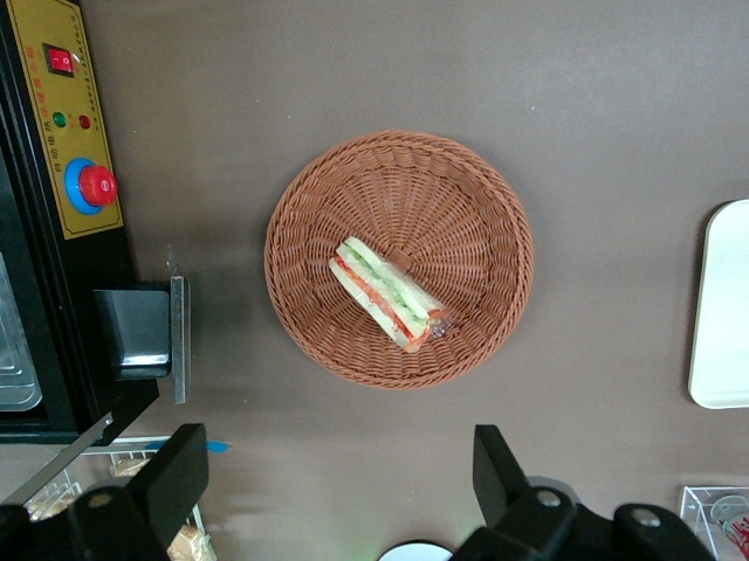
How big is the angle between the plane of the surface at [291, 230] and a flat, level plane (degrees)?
59
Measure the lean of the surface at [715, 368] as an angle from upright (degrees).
89
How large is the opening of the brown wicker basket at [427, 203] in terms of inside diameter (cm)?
27.5
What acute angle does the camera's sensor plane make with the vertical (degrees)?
71
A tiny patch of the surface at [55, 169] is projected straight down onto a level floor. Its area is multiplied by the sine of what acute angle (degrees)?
4
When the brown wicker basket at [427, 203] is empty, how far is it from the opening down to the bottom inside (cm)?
4.3
